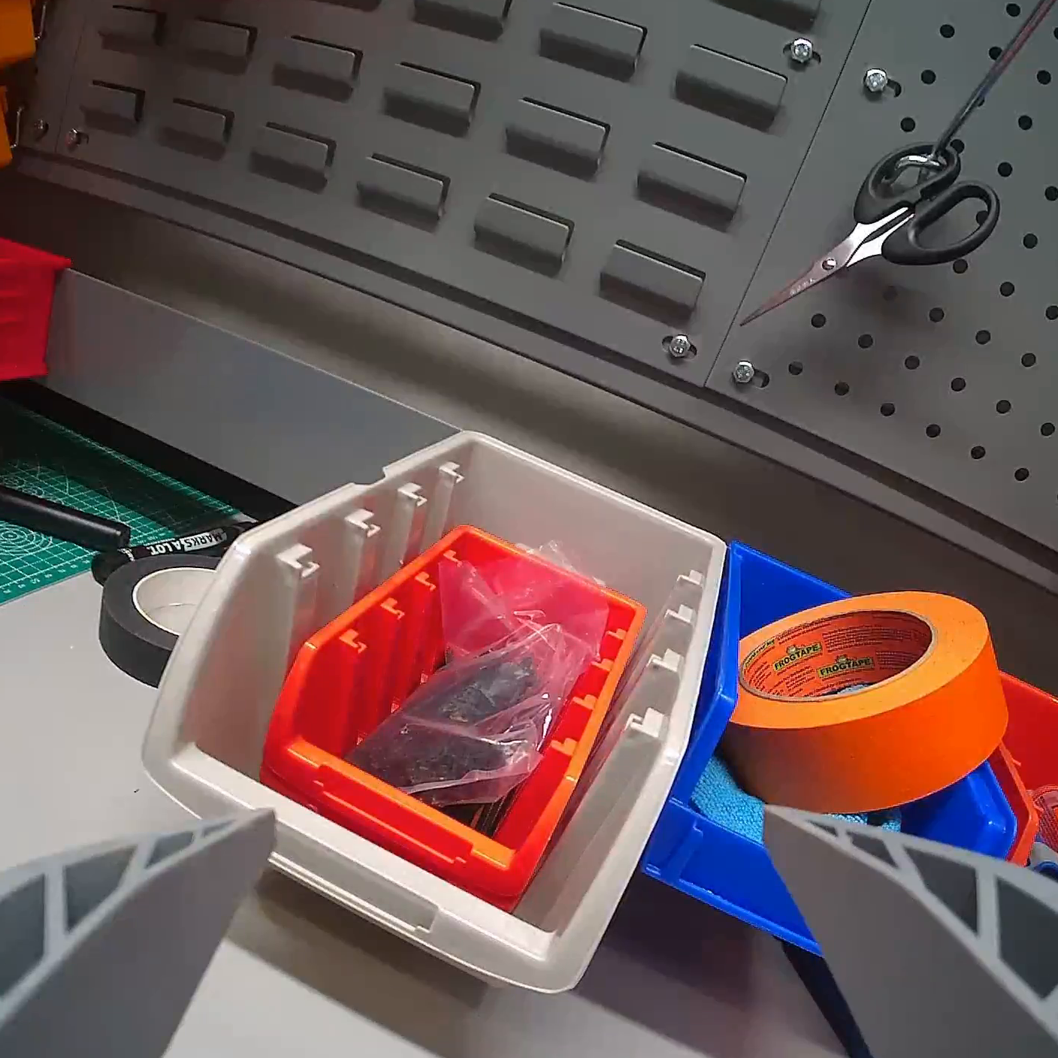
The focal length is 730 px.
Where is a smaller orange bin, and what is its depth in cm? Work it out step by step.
Location: (349, 676)
Edges: (314, 634), (586, 763)
Apparent span = √((586 - 314)² + (763 - 634)²) = 301 px
Real span ≈ 10.0 cm
Distance from the camera = focal length · real span / apparent span = 730 · 10.0 / 301 = 24.3 cm
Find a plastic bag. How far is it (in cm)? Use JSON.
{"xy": [523, 624], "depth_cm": 34.5}
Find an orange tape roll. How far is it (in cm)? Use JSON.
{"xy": [870, 697], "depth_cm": 24.1}
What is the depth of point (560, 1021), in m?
0.282
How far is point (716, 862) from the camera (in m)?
0.228
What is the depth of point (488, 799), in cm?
26.2
